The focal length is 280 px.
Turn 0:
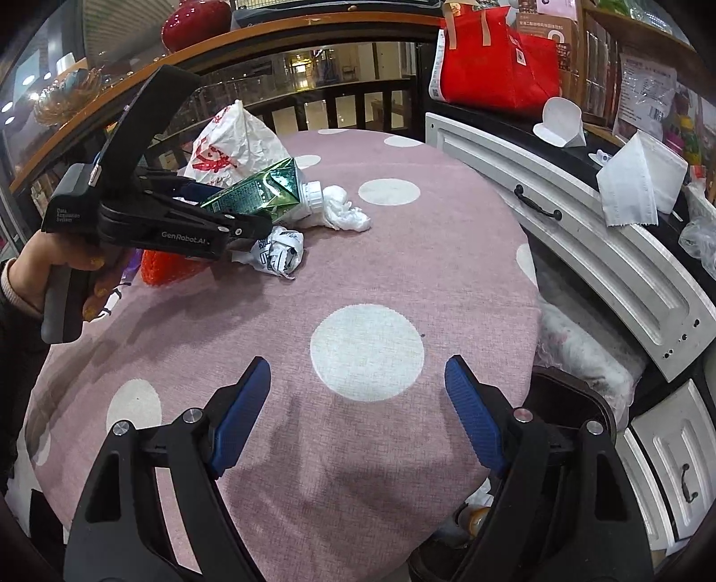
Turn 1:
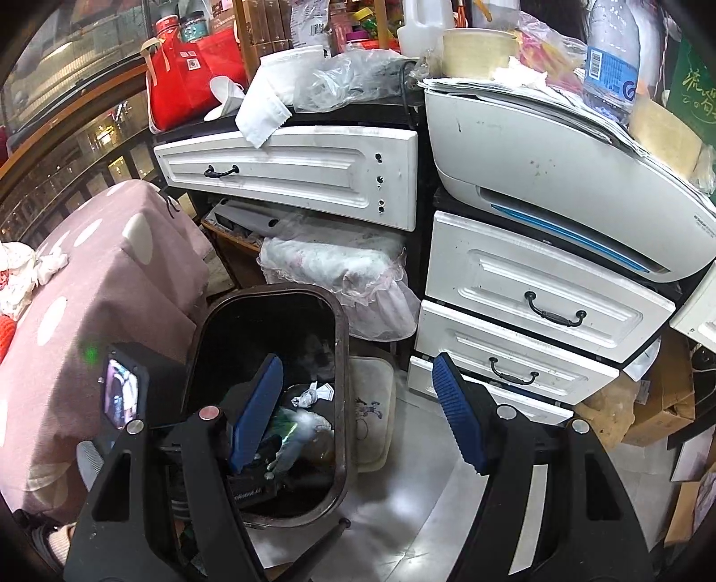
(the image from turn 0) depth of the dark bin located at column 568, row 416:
29 cm.
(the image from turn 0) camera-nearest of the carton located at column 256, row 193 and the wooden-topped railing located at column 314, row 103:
The carton.
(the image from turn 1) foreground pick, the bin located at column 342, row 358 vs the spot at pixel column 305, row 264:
The bin located at column 342, row 358.
